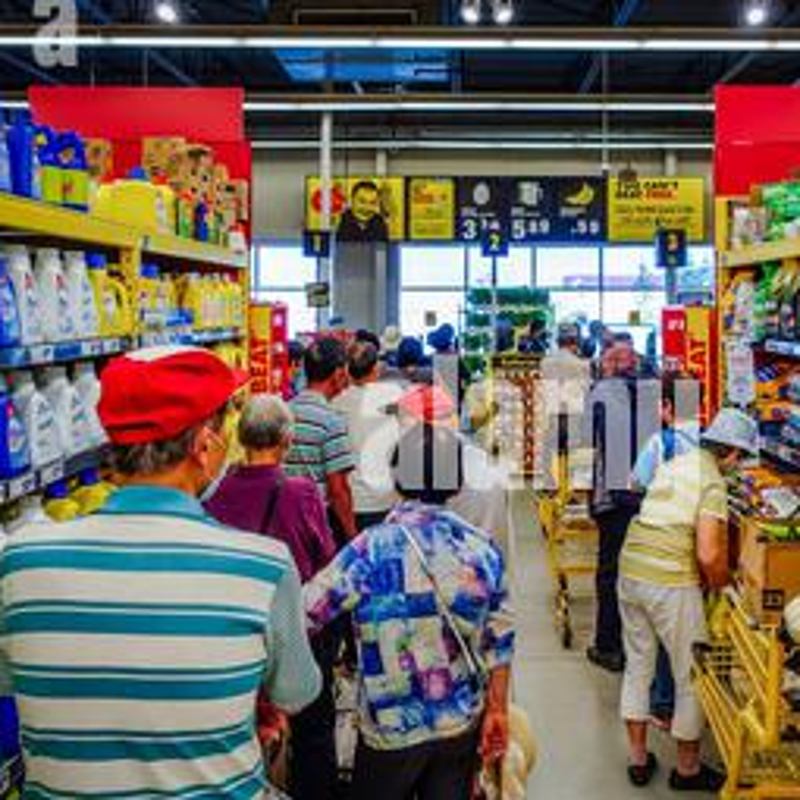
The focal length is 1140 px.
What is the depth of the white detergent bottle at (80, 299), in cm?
400.8
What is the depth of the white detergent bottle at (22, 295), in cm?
350.0
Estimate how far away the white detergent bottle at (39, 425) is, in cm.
363.4
